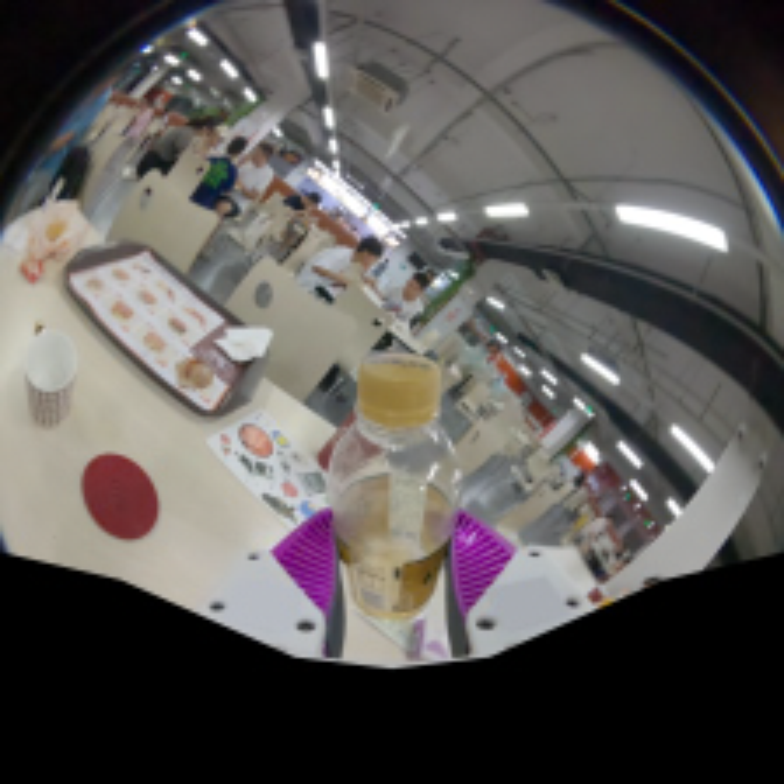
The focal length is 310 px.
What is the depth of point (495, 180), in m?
3.63
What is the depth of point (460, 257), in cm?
707.6
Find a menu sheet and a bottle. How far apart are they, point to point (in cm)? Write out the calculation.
Menu sheet: pixel (155, 316), depth ≈ 36.1 cm
Bottle: pixel (393, 491), depth ≈ 9.3 cm
Difference across the image ≈ 40.5 cm
Depth difference = 36.1 - 9.3 = 26.8 cm
Distance = √(difference across the image² + depth difference²) = √(40.5² + 26.8²) = 48.6 cm
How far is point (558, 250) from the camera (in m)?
3.76
